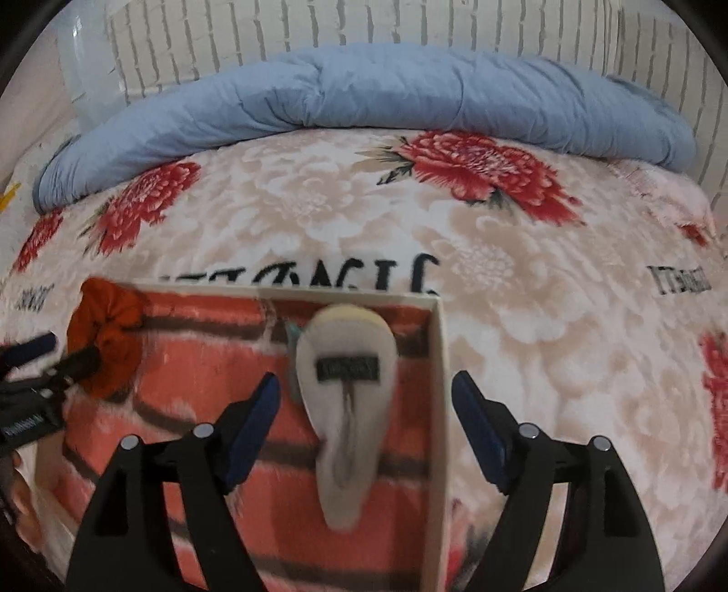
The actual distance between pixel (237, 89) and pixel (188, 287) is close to 41.9 cm.
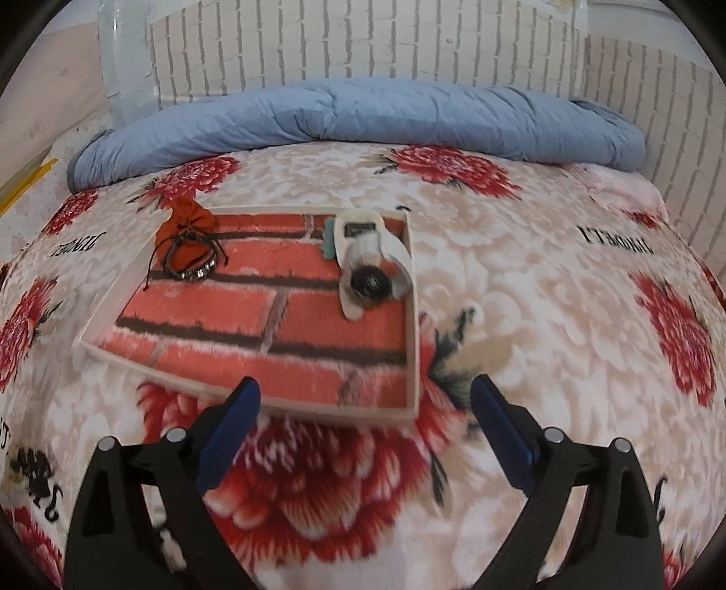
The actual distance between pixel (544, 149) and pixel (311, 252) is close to 68.0 cm.
